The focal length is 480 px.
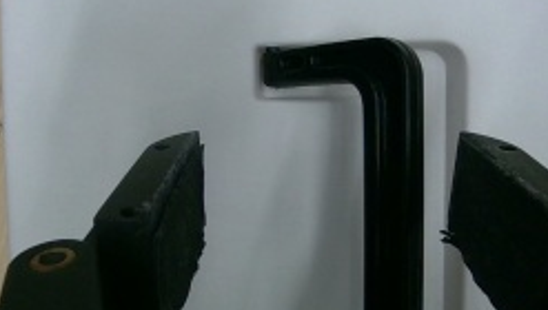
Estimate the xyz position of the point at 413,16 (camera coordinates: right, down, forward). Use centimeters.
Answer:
(4.0, -3.9, 13.3)

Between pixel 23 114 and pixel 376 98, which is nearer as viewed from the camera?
pixel 376 98

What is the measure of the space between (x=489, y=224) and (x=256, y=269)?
7.7 cm

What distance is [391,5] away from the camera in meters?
0.134

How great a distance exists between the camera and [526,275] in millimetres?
77

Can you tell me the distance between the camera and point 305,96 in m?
0.139

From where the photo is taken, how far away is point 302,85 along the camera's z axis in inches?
5.22

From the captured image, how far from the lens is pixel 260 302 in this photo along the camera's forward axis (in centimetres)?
14.7

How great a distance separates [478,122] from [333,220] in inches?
1.96

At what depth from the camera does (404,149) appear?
0.355 feet

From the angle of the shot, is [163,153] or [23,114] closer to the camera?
[163,153]

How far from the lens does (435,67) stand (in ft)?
0.440

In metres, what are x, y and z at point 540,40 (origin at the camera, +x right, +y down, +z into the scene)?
(0.074, -0.032, 0.130)

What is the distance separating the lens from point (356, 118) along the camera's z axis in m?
0.138

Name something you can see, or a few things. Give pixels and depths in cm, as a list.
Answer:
- black folding handle (391, 202): 11.1 cm

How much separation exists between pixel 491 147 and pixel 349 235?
6.0cm
